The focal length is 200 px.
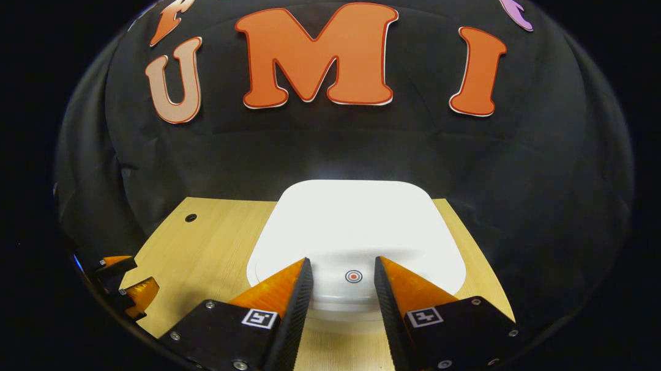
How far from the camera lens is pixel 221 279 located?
37.7 cm

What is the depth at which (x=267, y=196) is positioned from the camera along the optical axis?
0.62 m

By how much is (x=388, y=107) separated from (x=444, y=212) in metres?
0.42

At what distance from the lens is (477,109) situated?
1.181 ft

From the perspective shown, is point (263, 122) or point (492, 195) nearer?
point (263, 122)

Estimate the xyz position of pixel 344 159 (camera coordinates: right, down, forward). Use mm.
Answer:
(35, -77, 502)

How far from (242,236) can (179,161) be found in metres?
0.37

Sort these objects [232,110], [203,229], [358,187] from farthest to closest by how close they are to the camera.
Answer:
[203,229]
[232,110]
[358,187]

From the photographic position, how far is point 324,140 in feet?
1.51

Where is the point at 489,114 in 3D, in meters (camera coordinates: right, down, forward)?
(0.426, -0.216, 0.363)

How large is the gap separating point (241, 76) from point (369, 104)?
0.972ft

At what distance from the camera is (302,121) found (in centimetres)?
42.6

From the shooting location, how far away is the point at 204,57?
0.28 meters

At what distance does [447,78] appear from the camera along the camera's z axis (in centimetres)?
31.8

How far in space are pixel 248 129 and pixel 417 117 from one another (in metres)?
0.41

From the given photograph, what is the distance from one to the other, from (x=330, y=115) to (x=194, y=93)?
363 millimetres

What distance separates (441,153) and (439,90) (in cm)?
20.1

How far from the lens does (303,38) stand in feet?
0.90

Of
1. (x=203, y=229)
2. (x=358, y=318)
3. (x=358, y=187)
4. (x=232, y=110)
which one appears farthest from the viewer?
(x=203, y=229)

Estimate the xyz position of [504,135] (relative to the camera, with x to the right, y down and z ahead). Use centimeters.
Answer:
(52.5, -17.0, 39.8)

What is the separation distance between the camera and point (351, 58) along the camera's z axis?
308 mm

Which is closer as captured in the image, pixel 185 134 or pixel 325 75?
pixel 325 75

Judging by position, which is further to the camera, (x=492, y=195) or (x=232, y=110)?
(x=492, y=195)
